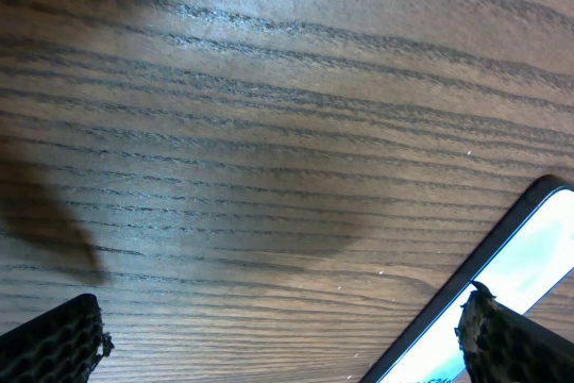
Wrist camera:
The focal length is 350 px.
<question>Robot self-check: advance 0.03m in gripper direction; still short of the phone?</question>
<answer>yes</answer>
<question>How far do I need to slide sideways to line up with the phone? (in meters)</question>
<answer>right 0.128</answer>
